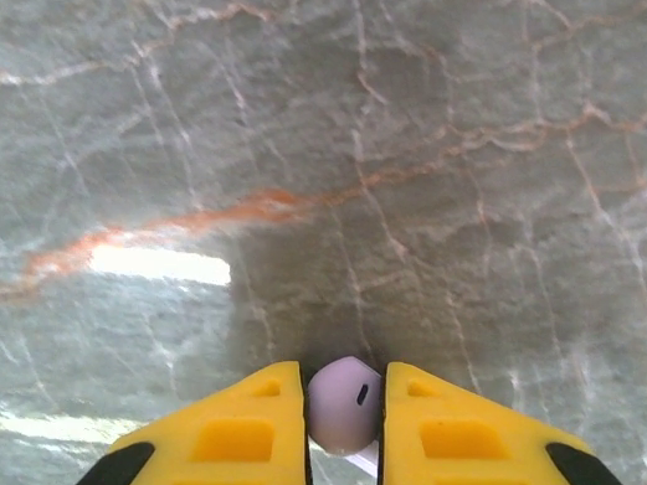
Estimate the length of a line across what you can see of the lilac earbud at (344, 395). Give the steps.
Physical size ≈ 1.7 cm
Endpoints: (344, 357), (344, 454)
Apparent size = 454 − 357 = 97 px
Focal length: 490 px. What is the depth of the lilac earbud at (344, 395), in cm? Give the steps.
Distance from the camera = focal length × physical size / apparent size = 490 × 1.7 / 97 = 8.6 cm
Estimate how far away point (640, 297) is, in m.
0.09
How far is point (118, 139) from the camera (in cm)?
8.1
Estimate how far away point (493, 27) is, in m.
0.07
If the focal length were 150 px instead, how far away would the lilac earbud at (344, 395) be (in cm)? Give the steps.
Distance from the camera = focal length × physical size / apparent size = 150 × 1.7 / 97 = 2.6 cm
